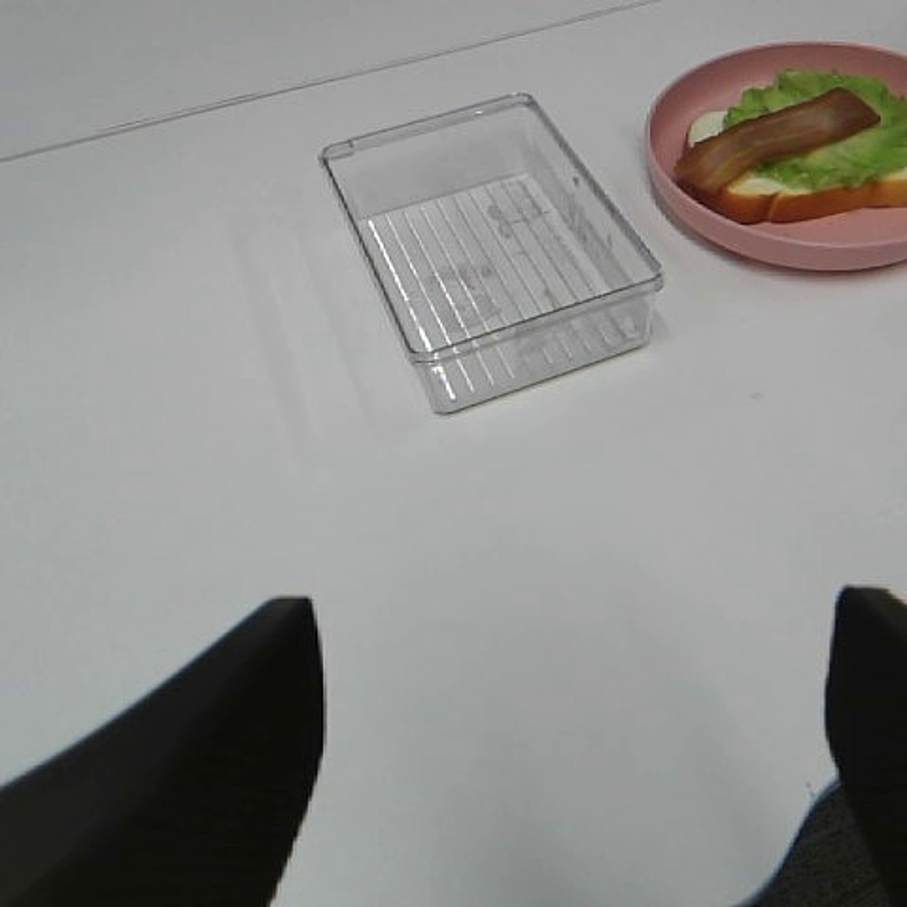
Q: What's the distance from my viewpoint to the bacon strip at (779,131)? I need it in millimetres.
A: 558 millimetres
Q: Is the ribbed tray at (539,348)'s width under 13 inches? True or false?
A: true
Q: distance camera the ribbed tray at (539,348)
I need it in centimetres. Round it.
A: 47 centimetres
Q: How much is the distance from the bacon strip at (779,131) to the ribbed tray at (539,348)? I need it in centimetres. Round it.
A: 22 centimetres
